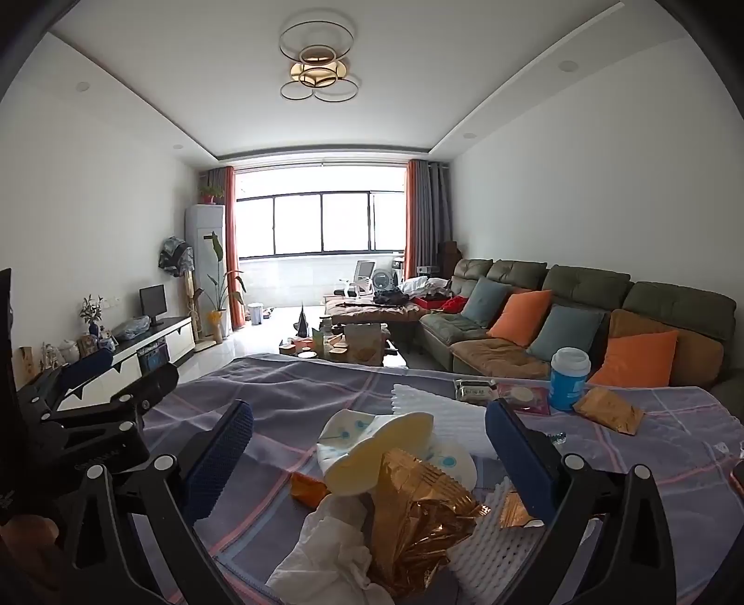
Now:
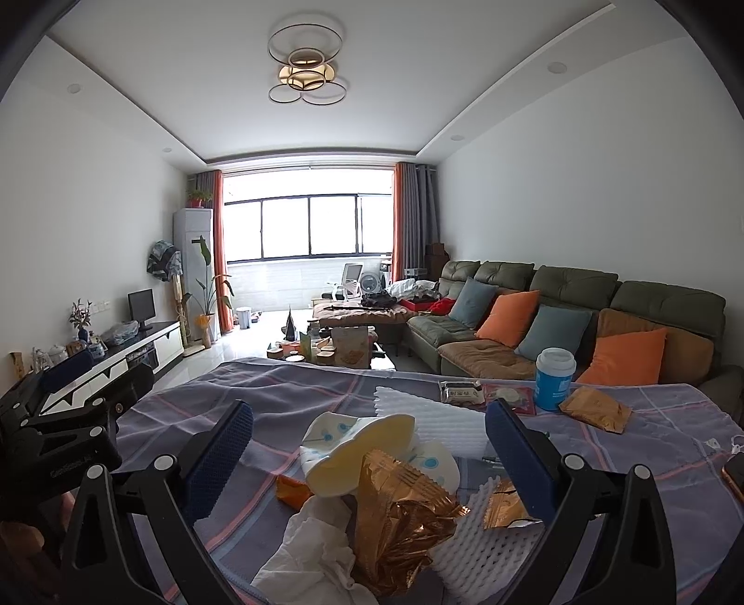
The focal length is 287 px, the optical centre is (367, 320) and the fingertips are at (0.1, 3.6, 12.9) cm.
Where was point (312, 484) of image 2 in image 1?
[329, 482]
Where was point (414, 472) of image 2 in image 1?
[435, 471]
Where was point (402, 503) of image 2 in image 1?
[423, 503]
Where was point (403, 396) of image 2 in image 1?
[420, 394]
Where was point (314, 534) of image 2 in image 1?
[331, 533]
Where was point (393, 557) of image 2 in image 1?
[410, 557]
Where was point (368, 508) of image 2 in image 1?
[387, 507]
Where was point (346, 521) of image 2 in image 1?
[361, 520]
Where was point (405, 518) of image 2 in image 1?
[425, 518]
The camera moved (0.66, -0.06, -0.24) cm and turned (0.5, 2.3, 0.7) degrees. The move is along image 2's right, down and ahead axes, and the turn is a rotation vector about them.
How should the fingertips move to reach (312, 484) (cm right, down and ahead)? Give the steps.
Match in image 1: (329, 482)
Lens distortion: too large to triangulate
Depth by eye ≈ 15.8 cm
Right of the camera ≈ -3.5 cm
Down from the camera ≈ 10.4 cm
Offset = (right, down, depth) - fingertips = (-3.5, 10.4, 15.8) - (0.1, 3.6, 12.9) = (-3.6, 6.8, 2.9) cm
Between the fingers? no
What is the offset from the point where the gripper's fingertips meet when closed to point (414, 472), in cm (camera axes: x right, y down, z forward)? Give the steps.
Match in image 1: (435, 471)
Lens distortion: too large to triangulate
Depth by eye ≈ 14.2 cm
Right of the camera ≈ 2.6 cm
Down from the camera ≈ 8.5 cm
Offset = (right, down, depth) - fingertips = (2.6, 8.5, 14.2) - (0.1, 3.6, 12.9) = (2.5, 4.9, 1.3) cm
Between the fingers? no
